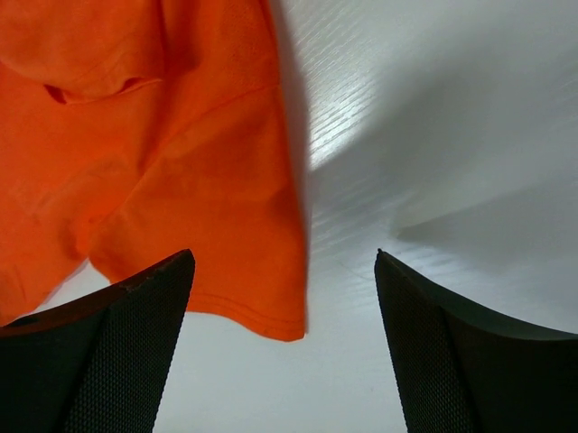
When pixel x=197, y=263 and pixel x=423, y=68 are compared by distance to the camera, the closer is pixel x=423, y=68.
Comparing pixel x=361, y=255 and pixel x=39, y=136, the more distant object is pixel x=39, y=136.
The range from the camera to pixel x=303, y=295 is 196 millimetres.
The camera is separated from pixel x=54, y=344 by 67 millimetres.
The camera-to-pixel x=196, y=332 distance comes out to 256 millimetres.
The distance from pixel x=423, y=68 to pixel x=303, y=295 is 127 millimetres.
